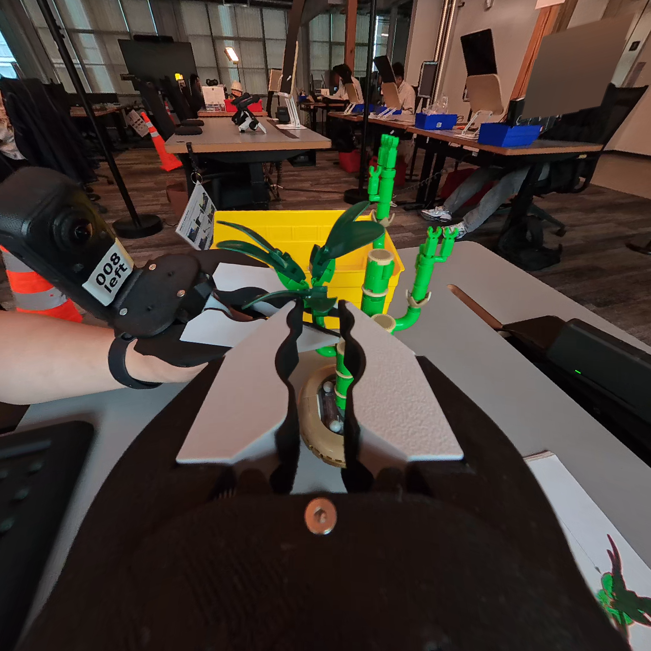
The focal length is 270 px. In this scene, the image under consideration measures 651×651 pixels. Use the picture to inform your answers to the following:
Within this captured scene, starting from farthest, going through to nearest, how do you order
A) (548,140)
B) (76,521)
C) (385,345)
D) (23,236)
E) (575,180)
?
(575,180), (548,140), (76,521), (23,236), (385,345)

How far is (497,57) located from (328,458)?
684.4cm

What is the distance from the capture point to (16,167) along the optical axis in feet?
7.428

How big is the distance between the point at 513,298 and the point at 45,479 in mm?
615

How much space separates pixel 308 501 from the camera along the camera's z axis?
5.2 cm

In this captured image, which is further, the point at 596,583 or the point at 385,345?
the point at 596,583

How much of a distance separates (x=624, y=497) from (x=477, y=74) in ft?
8.055

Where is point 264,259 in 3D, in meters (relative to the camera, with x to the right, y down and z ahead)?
(-0.031, -0.034, 0.139)

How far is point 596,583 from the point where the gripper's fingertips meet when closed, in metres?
0.274

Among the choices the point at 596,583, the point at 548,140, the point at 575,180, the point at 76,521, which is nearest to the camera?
the point at 596,583

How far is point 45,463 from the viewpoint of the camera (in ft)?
0.761

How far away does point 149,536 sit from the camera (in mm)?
51

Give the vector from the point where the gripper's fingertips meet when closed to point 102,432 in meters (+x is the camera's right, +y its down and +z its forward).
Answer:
(-0.222, 0.121, 0.121)

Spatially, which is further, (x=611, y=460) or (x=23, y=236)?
(x=611, y=460)

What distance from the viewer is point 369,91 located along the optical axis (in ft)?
8.258

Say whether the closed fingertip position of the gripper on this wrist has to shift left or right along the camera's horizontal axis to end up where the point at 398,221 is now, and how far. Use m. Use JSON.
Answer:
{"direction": "right", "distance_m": 0.704}

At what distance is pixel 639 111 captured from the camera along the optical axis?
4853 mm

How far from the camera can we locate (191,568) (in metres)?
0.044

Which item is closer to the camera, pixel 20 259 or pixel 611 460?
pixel 20 259

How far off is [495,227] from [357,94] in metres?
2.733

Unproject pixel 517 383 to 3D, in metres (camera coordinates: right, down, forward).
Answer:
(0.226, 0.069, 0.322)

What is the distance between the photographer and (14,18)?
4.327 metres

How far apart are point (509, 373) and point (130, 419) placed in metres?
0.434

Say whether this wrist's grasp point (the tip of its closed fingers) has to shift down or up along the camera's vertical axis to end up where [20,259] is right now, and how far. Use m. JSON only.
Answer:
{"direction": "up", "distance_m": 0.021}

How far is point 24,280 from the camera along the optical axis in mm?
819

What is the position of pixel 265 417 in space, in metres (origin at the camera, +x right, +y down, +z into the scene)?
(-0.016, 0.025, 0.073)

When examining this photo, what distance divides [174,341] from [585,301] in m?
2.238
